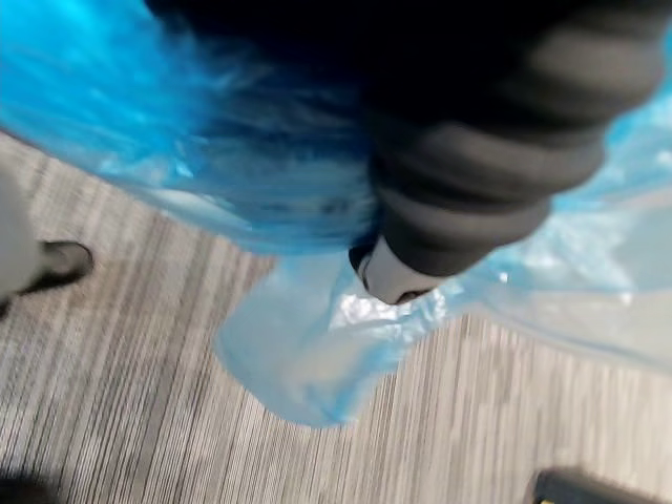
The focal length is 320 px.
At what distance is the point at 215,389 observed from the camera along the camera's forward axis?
0.526 meters

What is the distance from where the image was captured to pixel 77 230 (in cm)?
44.1

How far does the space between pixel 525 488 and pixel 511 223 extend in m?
1.279

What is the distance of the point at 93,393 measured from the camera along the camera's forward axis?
17.46 inches

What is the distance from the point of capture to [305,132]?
0.086 meters

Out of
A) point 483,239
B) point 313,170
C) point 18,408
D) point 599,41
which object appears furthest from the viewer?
point 18,408

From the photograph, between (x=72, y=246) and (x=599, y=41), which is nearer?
(x=599, y=41)

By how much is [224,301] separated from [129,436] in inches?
9.06

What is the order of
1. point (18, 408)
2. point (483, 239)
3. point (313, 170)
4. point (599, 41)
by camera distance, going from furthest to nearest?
point (18, 408) → point (313, 170) → point (483, 239) → point (599, 41)

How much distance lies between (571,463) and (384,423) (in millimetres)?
947

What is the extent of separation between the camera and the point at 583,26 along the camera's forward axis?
0.133 ft

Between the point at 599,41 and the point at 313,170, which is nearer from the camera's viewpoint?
the point at 599,41

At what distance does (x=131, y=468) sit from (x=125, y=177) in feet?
1.799

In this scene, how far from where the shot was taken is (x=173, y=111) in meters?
0.091

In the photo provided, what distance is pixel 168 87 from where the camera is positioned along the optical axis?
8.7 centimetres

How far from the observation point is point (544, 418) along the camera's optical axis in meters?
1.062

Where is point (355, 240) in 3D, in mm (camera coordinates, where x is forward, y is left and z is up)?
(110, -4, 7)

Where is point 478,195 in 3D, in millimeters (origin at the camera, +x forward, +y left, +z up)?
(57, -24, 12)

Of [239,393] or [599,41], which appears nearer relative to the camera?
[599,41]

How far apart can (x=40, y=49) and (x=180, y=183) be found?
0.042m

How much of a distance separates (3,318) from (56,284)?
0.221 ft

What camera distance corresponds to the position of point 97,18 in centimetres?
7.8

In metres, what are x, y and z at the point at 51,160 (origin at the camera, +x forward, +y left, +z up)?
(0.428, 0.397, 0.137)
